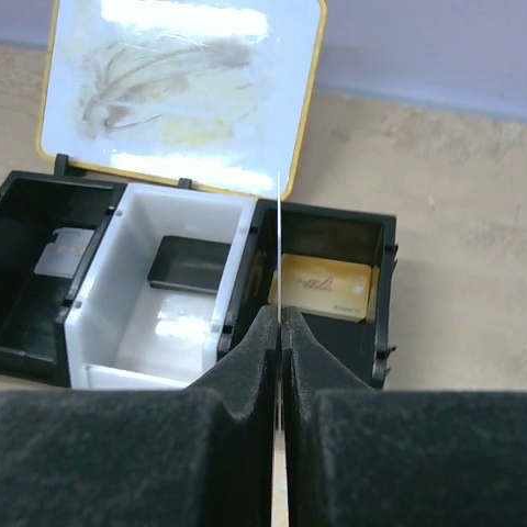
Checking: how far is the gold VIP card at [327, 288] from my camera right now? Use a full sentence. Measured from the camera, the gold VIP card at [327, 288] is 0.41 m away.
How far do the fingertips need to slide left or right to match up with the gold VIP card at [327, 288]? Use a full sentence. The lateral shift required before the jaws line up with the gold VIP card at [327, 288] is 0.04 m to the right.
